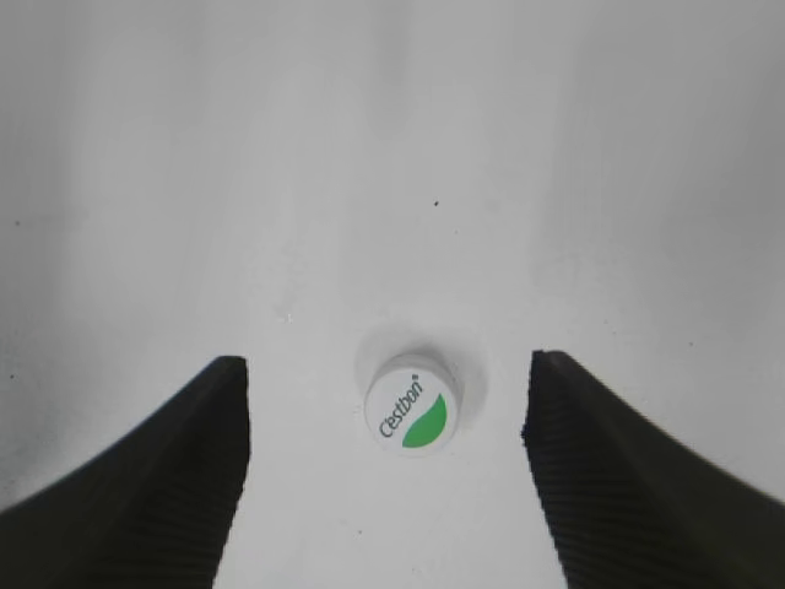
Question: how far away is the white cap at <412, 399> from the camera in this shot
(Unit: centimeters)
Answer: 21.8

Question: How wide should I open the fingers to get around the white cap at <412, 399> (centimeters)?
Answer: 3.3

